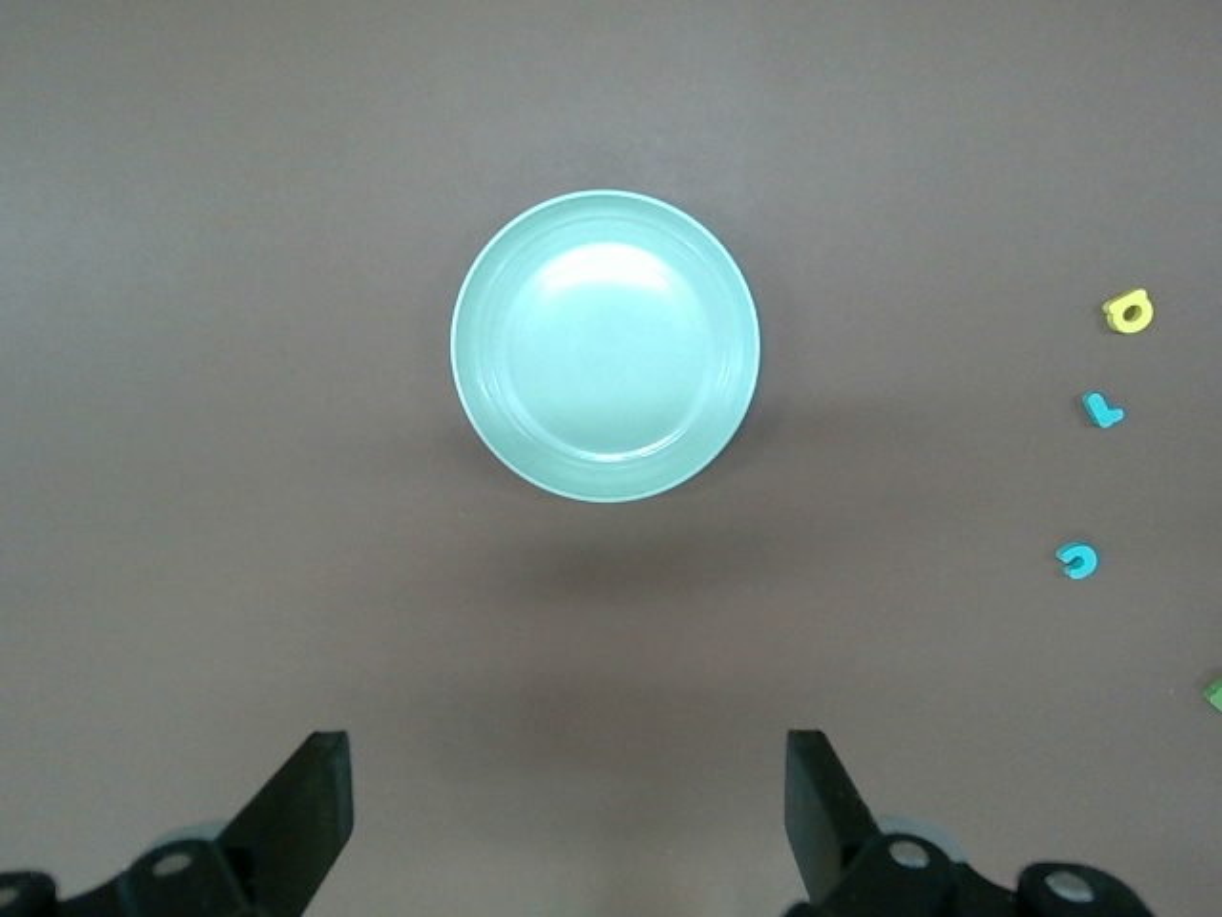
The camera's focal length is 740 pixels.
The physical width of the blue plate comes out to 8 inches.
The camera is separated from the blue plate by 19 inches.
